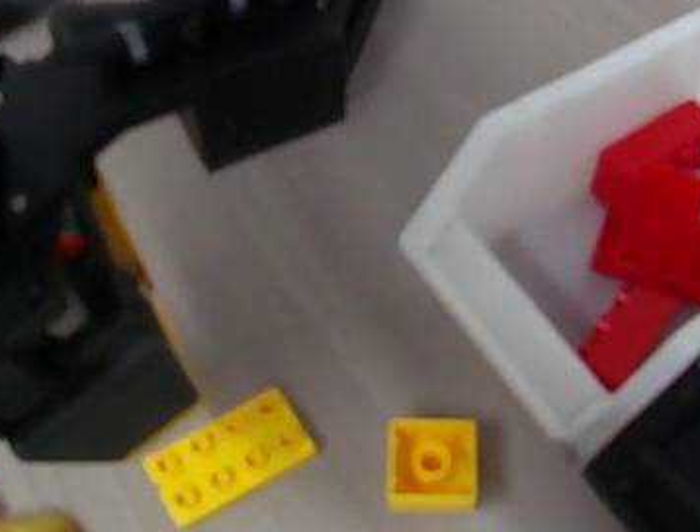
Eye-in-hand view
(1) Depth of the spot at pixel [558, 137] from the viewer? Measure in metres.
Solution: 0.332 metres
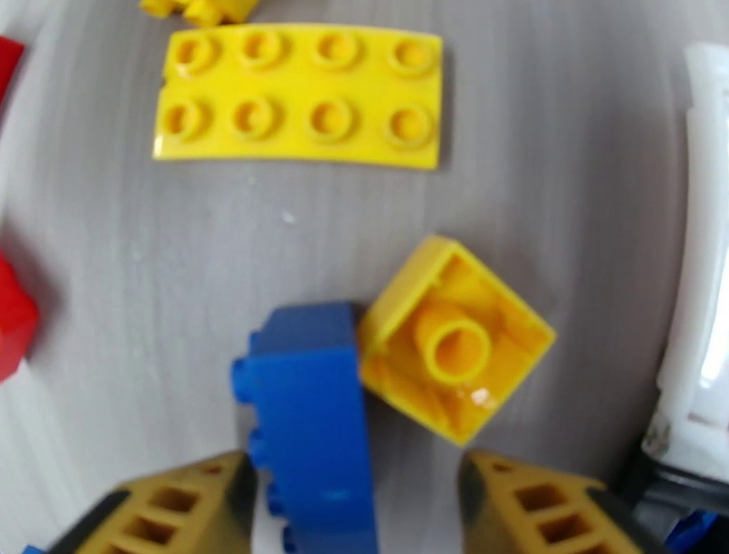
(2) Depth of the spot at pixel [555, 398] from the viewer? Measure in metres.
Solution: 0.103 metres
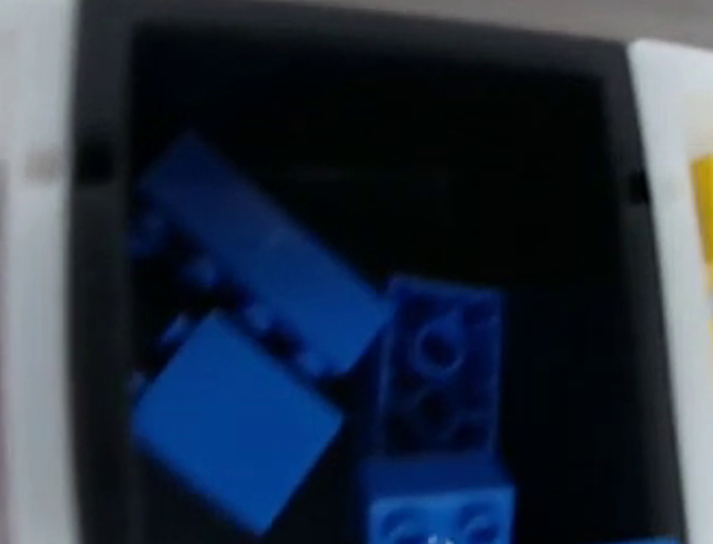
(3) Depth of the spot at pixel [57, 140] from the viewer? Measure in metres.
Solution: 0.147 metres
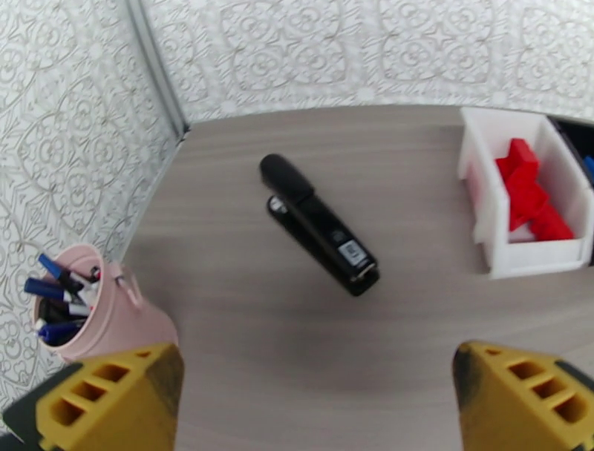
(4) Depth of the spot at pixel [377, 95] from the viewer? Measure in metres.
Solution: 0.483 metres
